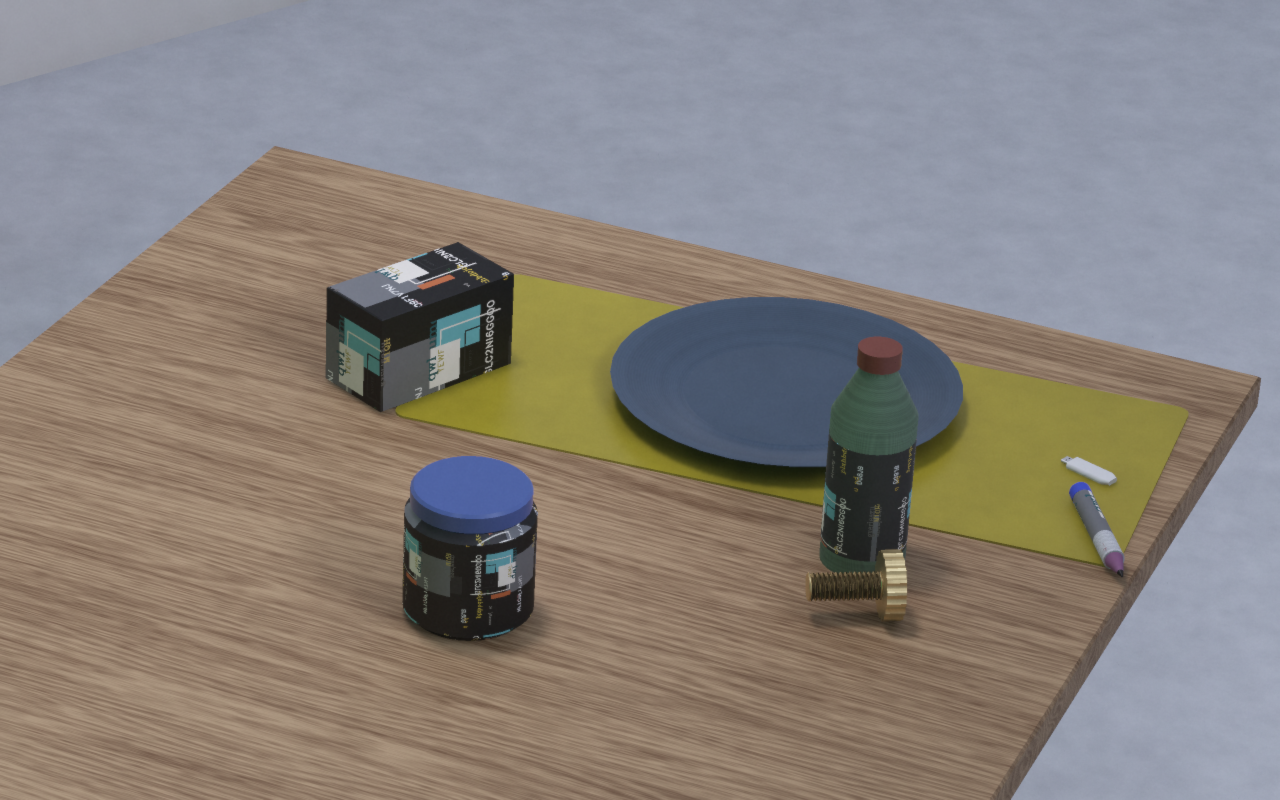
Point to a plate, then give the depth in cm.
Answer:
(768, 376), 299.3 cm

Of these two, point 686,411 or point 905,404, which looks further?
point 686,411

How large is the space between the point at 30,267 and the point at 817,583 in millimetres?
2438

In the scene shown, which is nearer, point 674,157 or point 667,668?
point 667,668

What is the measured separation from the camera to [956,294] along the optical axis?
500.9 cm

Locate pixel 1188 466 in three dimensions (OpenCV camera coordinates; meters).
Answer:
(0.397, 0.048, 2.917)

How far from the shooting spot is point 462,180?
17.143ft

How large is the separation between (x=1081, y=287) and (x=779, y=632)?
7.914 feet

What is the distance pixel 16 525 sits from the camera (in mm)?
2766

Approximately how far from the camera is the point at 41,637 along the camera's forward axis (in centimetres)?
264.4

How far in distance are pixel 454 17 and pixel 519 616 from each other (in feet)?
10.159

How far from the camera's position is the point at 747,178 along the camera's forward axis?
17.294 feet

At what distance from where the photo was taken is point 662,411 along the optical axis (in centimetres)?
292.2

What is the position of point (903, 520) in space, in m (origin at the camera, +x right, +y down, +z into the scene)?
(0.180, 0.082, 2.748)

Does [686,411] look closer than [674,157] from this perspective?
Yes

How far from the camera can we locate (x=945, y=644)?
2689 mm

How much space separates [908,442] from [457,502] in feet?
1.031

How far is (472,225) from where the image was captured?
3.202 metres

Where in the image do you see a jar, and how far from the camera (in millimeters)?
[469,548], 2624 millimeters
